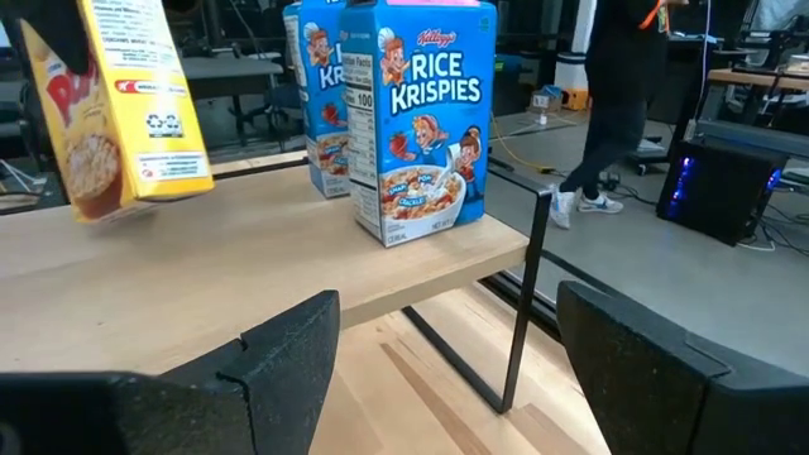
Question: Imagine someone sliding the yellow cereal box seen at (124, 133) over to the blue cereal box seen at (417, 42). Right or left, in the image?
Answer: Right.

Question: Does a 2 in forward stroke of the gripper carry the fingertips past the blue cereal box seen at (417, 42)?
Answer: No.

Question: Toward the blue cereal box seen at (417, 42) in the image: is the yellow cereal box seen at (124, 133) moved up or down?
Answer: Up.

